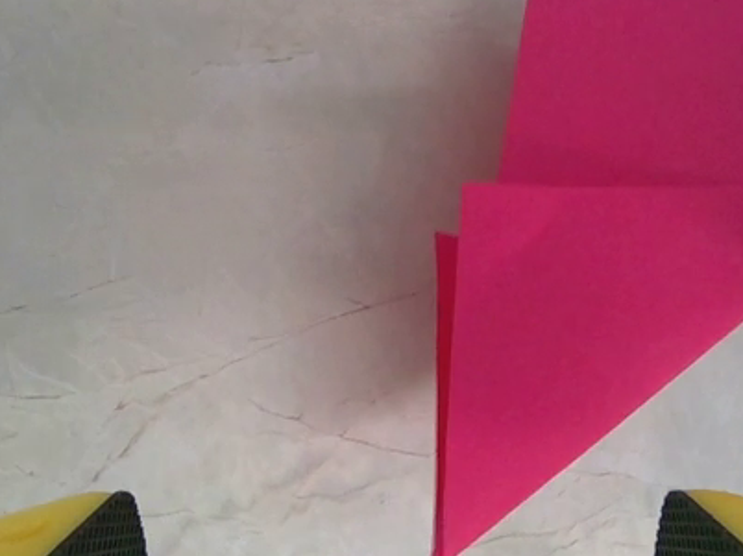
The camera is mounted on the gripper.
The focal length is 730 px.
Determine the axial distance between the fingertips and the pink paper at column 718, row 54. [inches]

About 5.1 in, forward only.

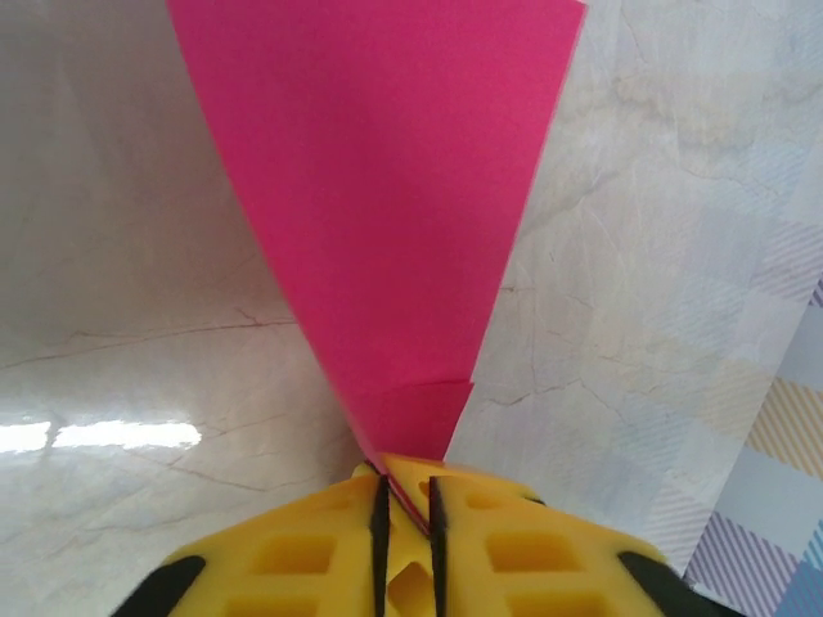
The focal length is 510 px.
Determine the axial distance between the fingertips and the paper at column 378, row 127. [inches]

About 2.5 in, forward only.

